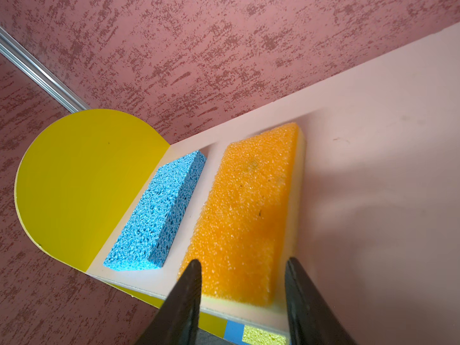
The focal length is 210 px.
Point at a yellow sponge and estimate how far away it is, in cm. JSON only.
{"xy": [242, 241], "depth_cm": 11.9}
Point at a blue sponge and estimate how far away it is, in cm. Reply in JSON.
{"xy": [143, 245], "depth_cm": 18.4}
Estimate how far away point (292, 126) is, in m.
0.16
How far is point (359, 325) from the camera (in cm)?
8.4
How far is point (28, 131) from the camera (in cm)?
52.6
